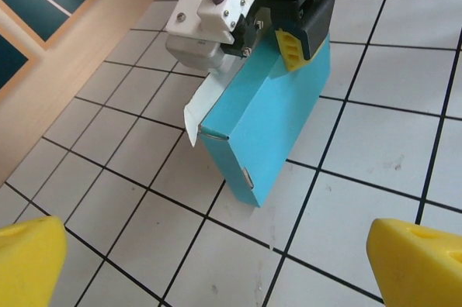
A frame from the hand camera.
Looking at the image, how far left or right of the fingertips is the paper box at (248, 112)?
A. 1.0 in to the left B. 1.0 in to the right
Answer: B
Robot self-check: advance 13 in in gripper direction; still short of the paper box?
A. No B. Yes
Answer: A
